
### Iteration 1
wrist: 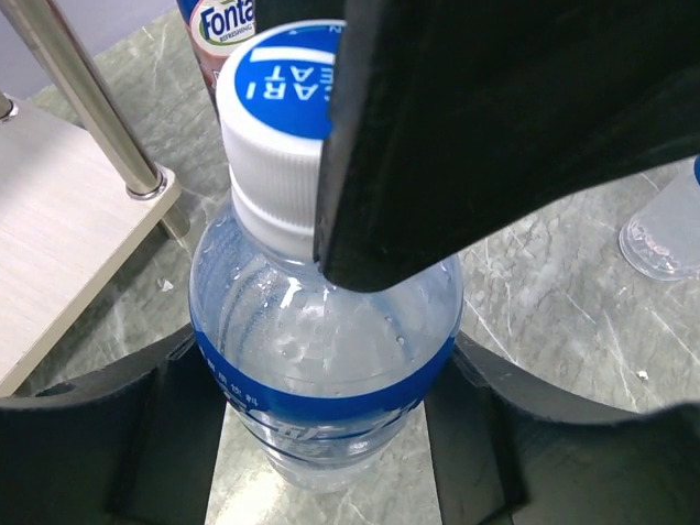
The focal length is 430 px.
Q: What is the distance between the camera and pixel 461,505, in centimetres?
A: Roughly 9.2 centimeters.
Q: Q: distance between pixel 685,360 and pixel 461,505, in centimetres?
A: About 33.9 centimeters, straight-line.
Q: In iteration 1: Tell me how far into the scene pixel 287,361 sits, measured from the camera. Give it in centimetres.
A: 7.7 centimeters.
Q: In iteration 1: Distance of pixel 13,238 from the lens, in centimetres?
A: I'd say 30.3 centimeters.

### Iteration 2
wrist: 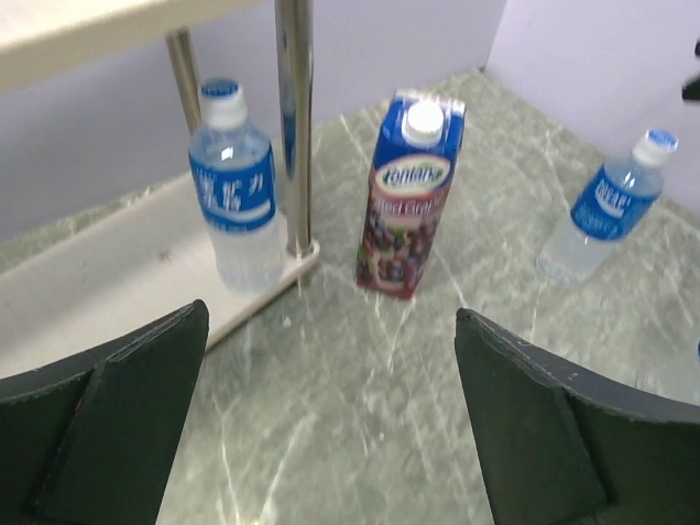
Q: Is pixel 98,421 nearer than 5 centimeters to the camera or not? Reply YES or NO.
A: NO.
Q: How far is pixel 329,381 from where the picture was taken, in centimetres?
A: About 45.0 centimeters from the camera.
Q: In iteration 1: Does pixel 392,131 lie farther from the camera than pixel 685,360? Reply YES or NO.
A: NO.
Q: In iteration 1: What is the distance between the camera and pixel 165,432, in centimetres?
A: It's 8.9 centimeters away.

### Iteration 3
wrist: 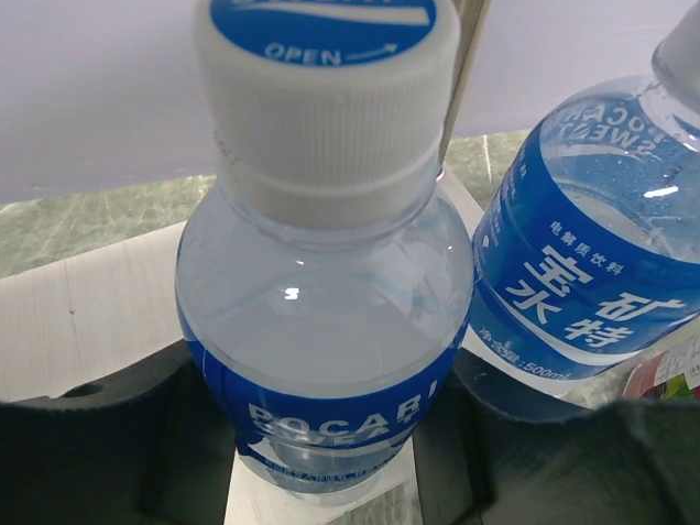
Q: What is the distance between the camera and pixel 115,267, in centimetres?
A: 26.5 centimeters from the camera.
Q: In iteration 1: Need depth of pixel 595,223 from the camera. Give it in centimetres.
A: About 39.0 centimeters.
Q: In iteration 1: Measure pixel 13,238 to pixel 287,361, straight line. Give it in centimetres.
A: Roughly 32.4 centimeters.
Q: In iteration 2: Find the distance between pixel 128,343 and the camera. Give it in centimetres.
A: The depth is 10.5 centimeters.
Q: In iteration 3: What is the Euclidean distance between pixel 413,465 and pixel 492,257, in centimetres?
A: approx 13.4 centimeters
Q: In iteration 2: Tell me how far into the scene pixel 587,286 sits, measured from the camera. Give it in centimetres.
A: 54.9 centimeters or so.
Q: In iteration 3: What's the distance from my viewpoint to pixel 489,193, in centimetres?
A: I'd say 40.2 centimeters.
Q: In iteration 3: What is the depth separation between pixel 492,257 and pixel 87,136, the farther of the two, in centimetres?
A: 21.4 centimeters farther.
